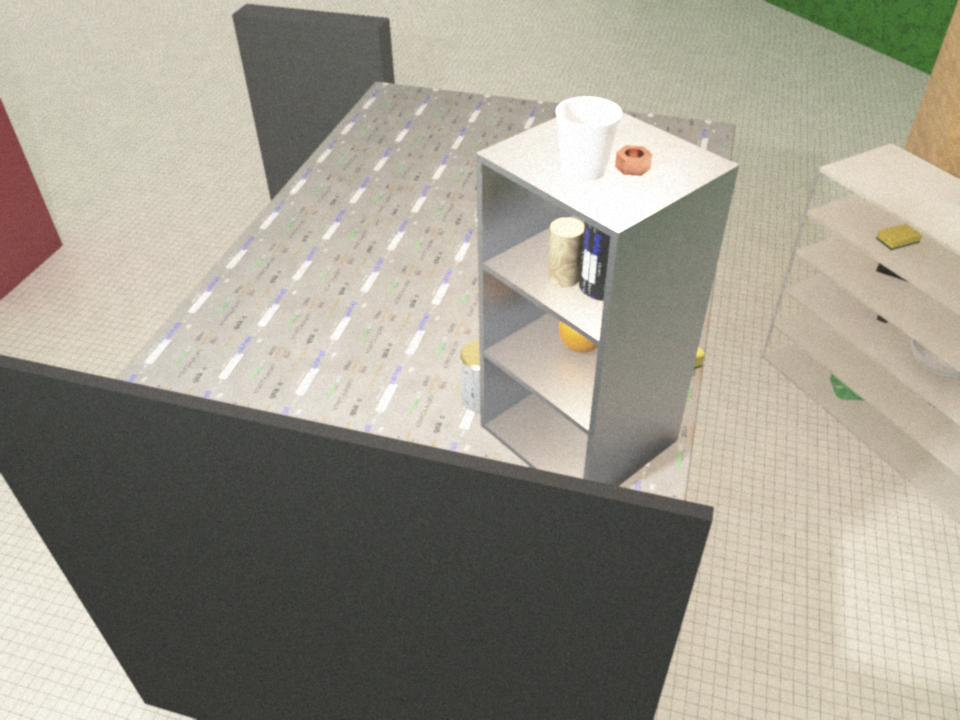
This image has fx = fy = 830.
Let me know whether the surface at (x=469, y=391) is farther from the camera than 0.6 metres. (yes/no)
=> Yes
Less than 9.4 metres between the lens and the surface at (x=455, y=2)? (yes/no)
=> Yes
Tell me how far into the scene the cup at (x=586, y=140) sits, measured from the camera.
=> I'd estimate 0.96 metres.
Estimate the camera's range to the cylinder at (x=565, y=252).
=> I'd estimate 1.09 metres.
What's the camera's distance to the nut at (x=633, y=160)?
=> 1.00 metres.
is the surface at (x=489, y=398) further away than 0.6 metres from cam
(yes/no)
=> Yes
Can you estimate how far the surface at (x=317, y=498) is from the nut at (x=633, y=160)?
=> About 0.59 metres apart.
